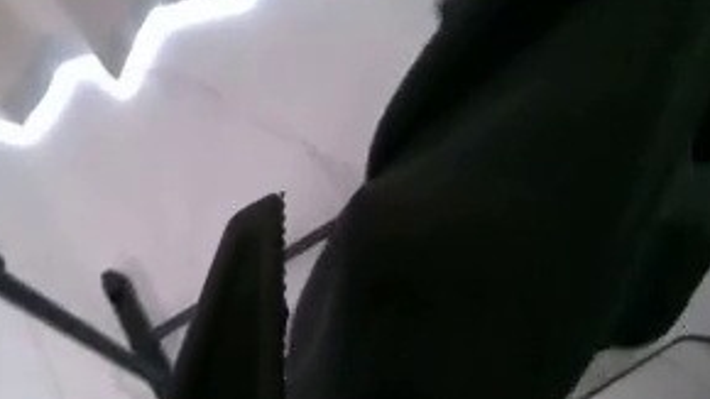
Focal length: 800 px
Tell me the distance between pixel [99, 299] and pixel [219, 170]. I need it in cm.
~28 cm
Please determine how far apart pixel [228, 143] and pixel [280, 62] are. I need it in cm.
They're about 17 cm apart.
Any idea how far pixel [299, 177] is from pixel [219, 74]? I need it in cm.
Estimated: 25 cm.
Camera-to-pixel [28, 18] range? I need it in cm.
Roughly 132 cm.
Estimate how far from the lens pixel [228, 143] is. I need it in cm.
Approximately 129 cm.
